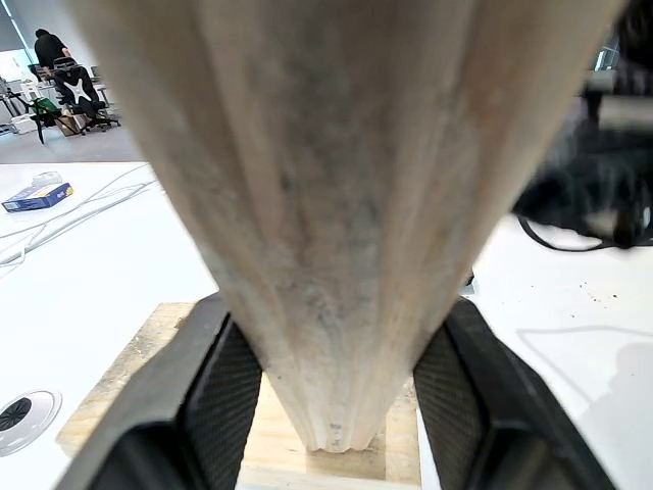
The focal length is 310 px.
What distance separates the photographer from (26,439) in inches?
7.93

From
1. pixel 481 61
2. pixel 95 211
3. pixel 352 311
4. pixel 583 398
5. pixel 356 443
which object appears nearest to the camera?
pixel 481 61

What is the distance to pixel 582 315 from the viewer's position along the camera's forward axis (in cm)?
25.6

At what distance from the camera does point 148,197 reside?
515mm

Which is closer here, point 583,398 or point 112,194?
point 583,398

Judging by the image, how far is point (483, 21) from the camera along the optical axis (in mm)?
32

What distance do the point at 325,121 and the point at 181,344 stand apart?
51 mm

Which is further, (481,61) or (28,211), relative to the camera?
(28,211)

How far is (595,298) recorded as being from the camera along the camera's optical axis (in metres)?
0.269

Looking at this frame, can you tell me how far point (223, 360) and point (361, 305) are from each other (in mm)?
30

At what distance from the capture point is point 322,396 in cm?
8.4

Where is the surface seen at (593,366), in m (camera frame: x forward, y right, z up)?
(0.220, 0.186, -0.072)

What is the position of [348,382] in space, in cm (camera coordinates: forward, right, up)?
(7.7, 0.4, -2.9)

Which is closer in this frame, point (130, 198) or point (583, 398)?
point (583, 398)

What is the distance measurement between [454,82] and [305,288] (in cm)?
3.6

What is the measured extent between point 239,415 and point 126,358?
20.7 centimetres

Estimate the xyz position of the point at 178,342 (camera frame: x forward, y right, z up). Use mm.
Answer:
(62, -31, -15)

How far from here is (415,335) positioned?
67 millimetres

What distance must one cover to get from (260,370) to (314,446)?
5.9cm

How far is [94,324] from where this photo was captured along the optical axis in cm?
28.7

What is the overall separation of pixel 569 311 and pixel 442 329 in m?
0.262

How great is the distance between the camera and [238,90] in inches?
1.36

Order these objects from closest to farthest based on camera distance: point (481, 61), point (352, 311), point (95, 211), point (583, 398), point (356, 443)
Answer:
point (481, 61)
point (352, 311)
point (356, 443)
point (583, 398)
point (95, 211)
